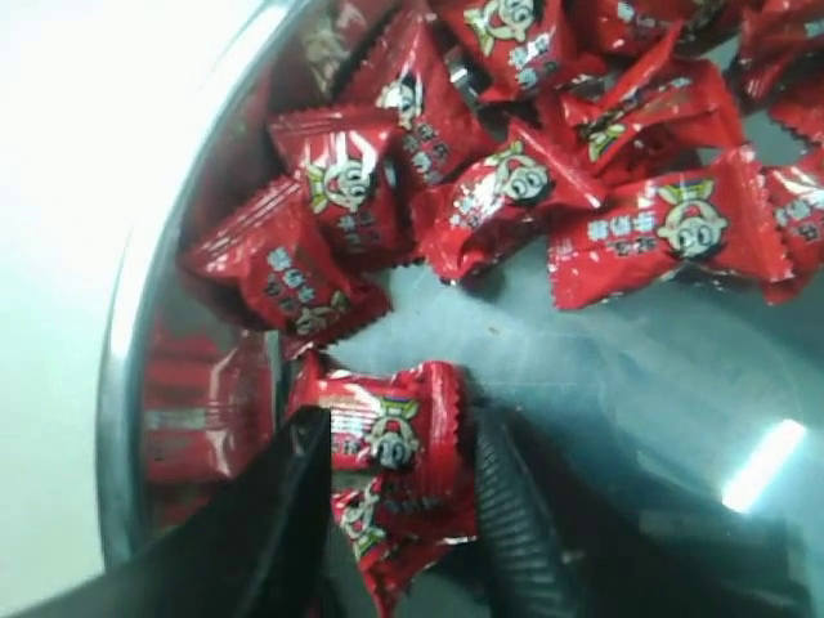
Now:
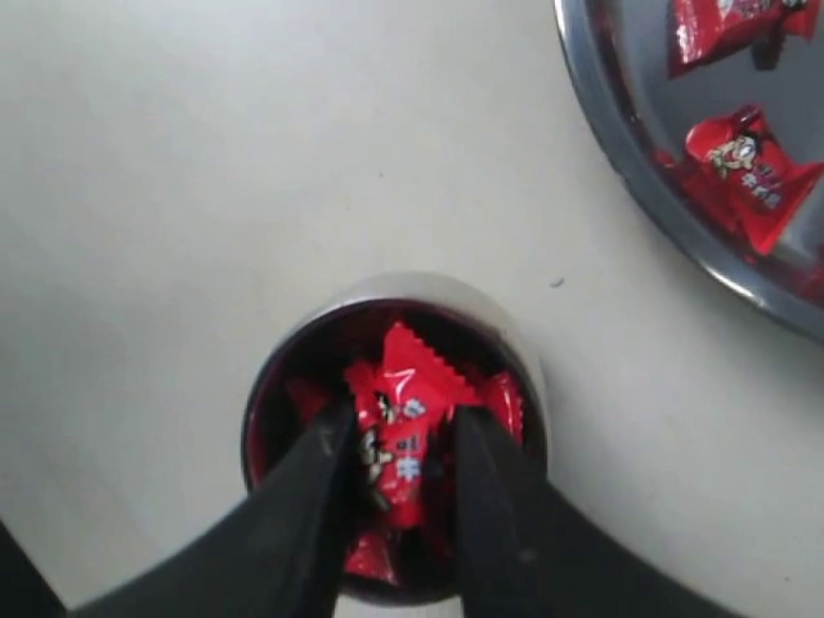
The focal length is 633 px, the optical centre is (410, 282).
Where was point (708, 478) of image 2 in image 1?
out of view
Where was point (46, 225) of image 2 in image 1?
out of view
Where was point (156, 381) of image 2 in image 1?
out of view
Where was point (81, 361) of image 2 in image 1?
out of view
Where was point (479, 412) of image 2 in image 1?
on the gripper
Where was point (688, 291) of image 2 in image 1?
out of view
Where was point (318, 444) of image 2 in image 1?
on the gripper
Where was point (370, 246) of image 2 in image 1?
out of view
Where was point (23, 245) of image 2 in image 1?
out of view
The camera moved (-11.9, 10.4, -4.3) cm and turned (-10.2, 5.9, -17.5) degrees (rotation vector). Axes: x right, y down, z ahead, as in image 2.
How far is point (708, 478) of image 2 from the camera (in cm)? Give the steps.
Same point in image 1: out of view, so can't triangulate
Depth ≈ 20.2 cm
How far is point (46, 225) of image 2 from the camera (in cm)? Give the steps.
Same point in image 1: out of view, so can't triangulate
Depth ≈ 22.6 cm
